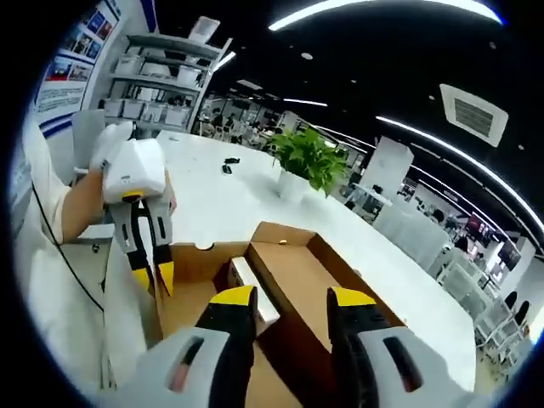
How far do you reckon the white table @ [212, 200] is from the box @ [297, 272]?
A. 118.1 cm
B. 38.9 cm
C. 67.7 cm
B. 38.9 cm
Point [381, 109] from the potted plant @ [310, 161], distance?
A. 571.6 cm
B. 354.2 cm
B. 354.2 cm
checking depth order, the pack @ [265, 308] or point [169, 154] nearer the camera?
A. point [169, 154]
B. the pack @ [265, 308]
B. the pack @ [265, 308]
Along the viewing direction, how far away is the box @ [297, 272]?
A. 27.8 cm
B. 60.5 cm
C. 131.7 cm
D. 286.6 cm
A. 27.8 cm
Which is closer: the potted plant @ [310, 161], the white table @ [212, 200]?
A. the potted plant
B. the white table
B. the white table
Quick one: how much further out is point [287, 257] than point [311, 293]?
A. 6.0 cm
B. 1.0 cm
C. 3.3 cm
D. 1.9 cm
A. 6.0 cm
Which is further into the scene, point [381, 109] or point [378, 168]?
A. point [381, 109]
B. point [378, 168]
B. point [378, 168]
